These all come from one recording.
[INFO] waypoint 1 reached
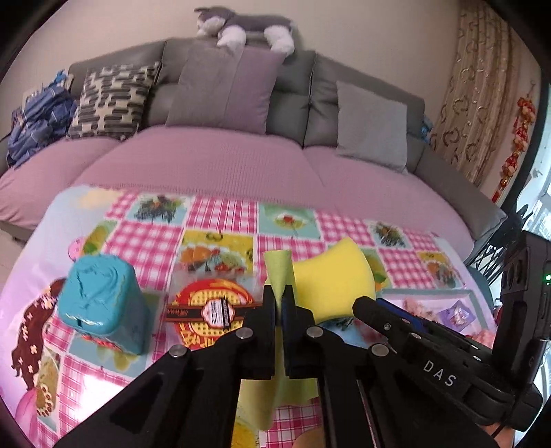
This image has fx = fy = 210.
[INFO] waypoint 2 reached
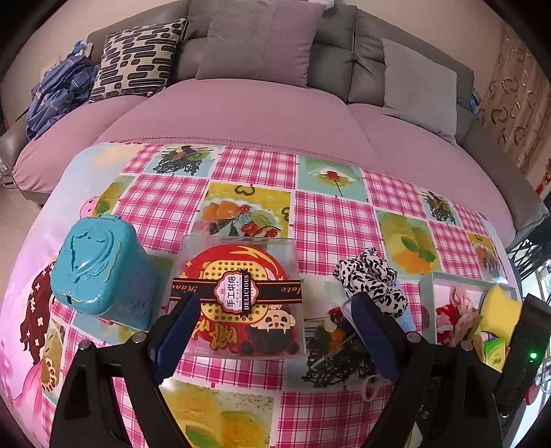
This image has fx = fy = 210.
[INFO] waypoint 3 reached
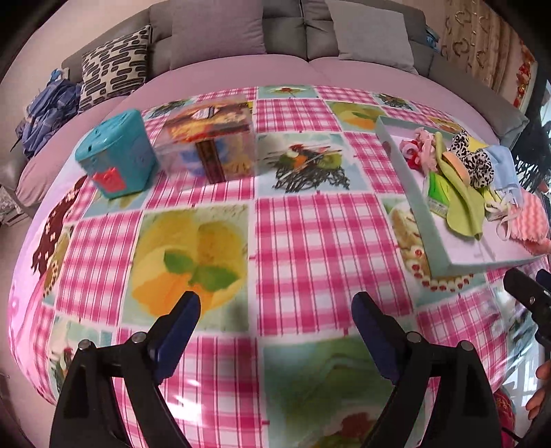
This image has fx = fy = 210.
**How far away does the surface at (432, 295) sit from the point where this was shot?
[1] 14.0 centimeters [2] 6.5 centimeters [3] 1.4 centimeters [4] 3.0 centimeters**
[1] 14.0 centimeters

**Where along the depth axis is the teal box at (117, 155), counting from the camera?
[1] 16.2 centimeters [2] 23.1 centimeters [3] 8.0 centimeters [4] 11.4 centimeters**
[1] 16.2 centimeters

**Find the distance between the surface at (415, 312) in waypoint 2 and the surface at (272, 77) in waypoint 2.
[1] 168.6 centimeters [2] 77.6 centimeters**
[2] 77.6 centimeters

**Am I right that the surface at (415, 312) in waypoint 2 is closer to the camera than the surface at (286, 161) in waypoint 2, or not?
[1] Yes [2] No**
[1] Yes

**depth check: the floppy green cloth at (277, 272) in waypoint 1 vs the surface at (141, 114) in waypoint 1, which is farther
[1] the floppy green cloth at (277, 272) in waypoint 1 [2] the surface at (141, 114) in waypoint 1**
[2] the surface at (141, 114) in waypoint 1

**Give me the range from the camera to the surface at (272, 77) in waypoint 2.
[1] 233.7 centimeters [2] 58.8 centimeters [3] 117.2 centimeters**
[2] 58.8 centimeters

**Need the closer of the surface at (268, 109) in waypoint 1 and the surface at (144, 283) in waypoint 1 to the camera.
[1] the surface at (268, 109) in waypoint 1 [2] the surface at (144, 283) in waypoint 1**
[2] the surface at (144, 283) in waypoint 1

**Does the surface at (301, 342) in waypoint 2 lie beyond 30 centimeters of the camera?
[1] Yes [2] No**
[2] No

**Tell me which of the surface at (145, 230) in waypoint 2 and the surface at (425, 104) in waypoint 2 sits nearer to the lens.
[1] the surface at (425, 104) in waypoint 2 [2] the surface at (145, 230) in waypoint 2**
[2] the surface at (145, 230) in waypoint 2

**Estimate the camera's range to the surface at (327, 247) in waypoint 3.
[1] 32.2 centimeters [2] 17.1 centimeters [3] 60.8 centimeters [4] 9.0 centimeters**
[2] 17.1 centimeters

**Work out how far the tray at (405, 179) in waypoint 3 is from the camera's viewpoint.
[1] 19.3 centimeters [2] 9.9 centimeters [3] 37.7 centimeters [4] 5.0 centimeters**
[1] 19.3 centimeters

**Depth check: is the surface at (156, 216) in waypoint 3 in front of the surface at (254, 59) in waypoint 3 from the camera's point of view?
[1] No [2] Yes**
[2] Yes

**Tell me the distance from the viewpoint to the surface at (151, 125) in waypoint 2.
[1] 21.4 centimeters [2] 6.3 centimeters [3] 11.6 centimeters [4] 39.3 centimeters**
[4] 39.3 centimeters

